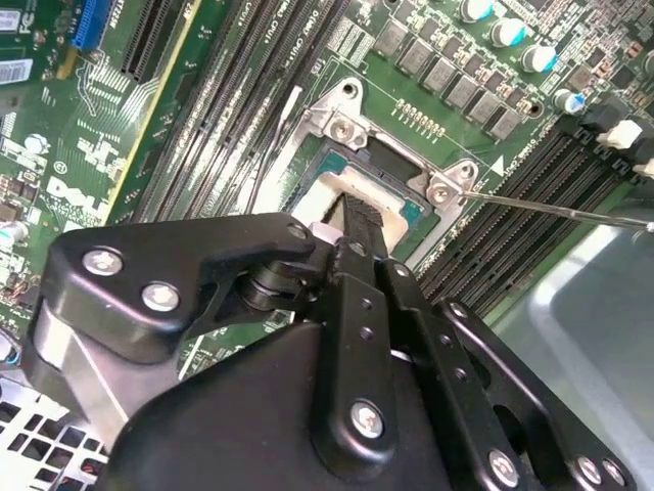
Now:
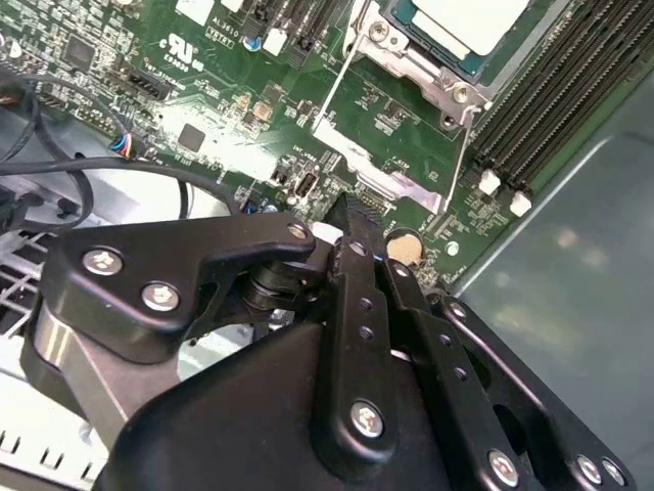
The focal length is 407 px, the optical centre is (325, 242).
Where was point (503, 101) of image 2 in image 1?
hidden
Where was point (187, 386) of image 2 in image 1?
on the gripper
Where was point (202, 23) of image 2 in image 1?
hidden
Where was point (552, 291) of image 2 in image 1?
hidden
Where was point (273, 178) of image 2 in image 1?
hidden
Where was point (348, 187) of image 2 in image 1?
hidden
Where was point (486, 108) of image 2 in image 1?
hidden
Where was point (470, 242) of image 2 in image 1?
hidden
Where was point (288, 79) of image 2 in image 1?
hidden
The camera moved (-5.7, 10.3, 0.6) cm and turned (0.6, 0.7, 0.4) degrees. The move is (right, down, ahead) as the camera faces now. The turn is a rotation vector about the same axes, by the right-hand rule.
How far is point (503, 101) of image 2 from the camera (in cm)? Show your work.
Same point in image 1: hidden, so can't triangulate
Estimated depth ≈ 19.0 cm
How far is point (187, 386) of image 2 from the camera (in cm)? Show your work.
Same point in image 1: it moves with the camera, so can't triangulate
Estimated depth ≈ 6.4 cm
